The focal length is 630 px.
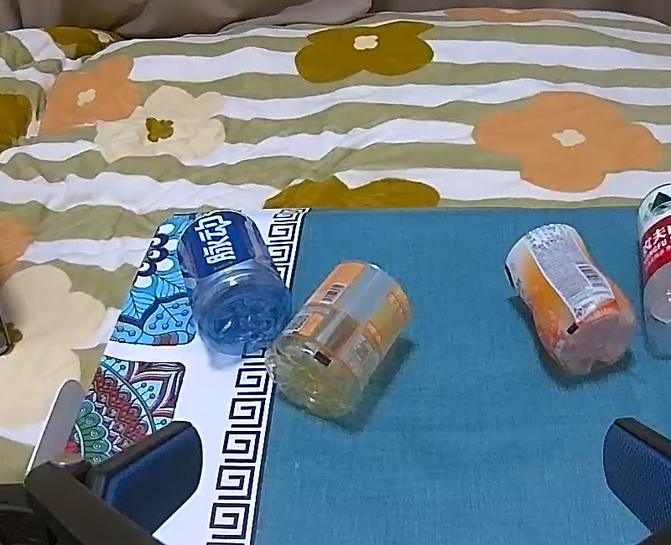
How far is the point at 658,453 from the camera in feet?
0.354

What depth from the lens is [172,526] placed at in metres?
0.325

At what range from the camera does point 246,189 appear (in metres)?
0.899

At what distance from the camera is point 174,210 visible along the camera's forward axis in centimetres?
87.4

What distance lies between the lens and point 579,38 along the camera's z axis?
1.143 m

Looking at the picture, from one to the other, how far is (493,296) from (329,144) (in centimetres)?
57.9

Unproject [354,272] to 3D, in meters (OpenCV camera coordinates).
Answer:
(0.011, 0.000, 0.379)

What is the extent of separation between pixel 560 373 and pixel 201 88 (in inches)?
37.60

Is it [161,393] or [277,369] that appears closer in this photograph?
[277,369]

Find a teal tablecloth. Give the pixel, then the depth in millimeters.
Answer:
(458, 374), 383 millimeters

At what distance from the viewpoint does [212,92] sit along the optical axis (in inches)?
44.23

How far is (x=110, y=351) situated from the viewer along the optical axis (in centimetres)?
42.2

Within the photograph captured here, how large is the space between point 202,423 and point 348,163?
0.596 m

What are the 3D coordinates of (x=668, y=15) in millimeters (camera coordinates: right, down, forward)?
(847, -681, 1364)

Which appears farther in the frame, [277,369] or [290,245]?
[290,245]

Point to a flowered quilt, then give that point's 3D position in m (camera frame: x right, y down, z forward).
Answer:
(332,106), at (-0.008, -0.279, 1.029)

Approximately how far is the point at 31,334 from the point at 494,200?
621 mm

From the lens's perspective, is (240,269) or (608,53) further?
(608,53)

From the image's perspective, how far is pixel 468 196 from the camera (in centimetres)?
81.8
